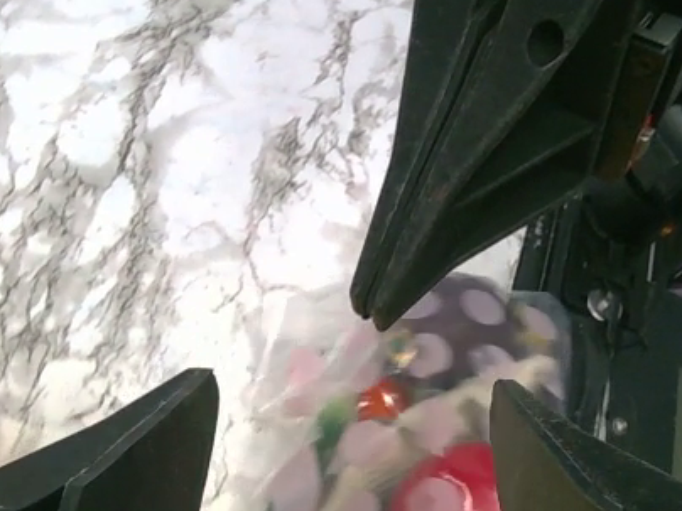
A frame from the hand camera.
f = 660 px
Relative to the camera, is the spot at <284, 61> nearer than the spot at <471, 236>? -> no
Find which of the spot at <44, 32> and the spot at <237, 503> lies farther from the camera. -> the spot at <44, 32>
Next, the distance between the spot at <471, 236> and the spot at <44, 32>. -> around 47.0 centimetres
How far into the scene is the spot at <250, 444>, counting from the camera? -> around 41.2 centimetres
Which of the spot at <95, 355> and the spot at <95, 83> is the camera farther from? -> the spot at <95, 83>
